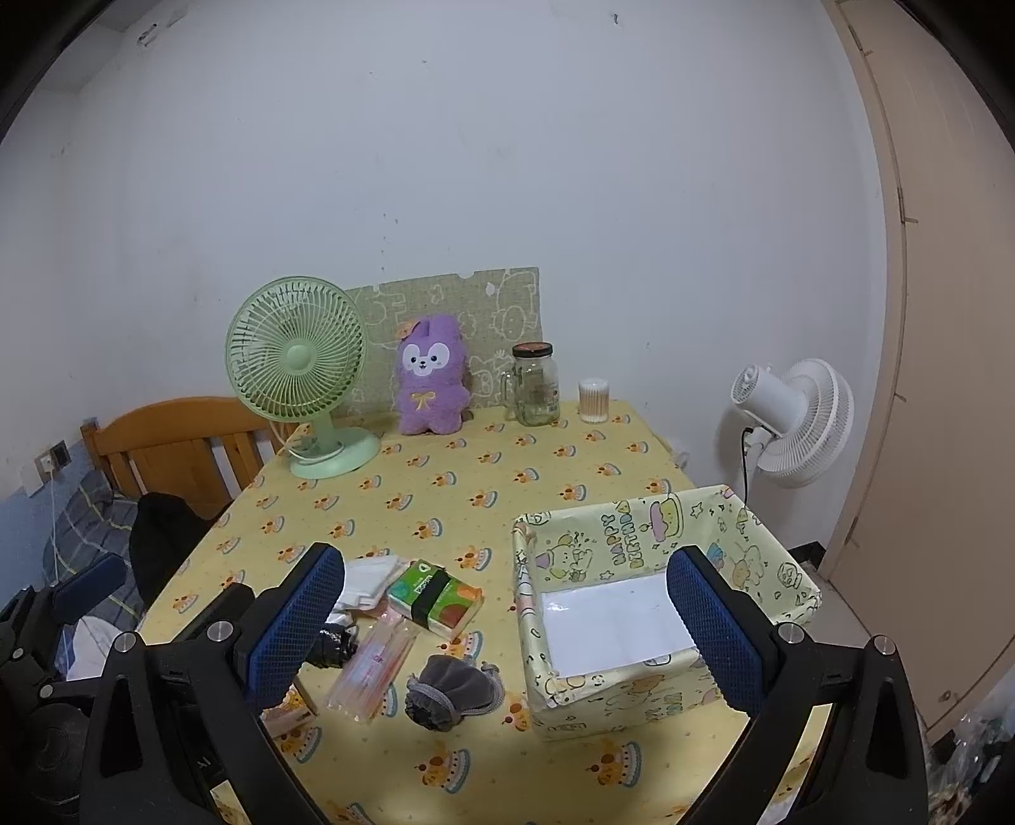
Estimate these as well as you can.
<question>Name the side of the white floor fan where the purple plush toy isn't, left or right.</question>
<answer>right</answer>
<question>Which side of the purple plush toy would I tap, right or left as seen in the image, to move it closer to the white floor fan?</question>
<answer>left</answer>
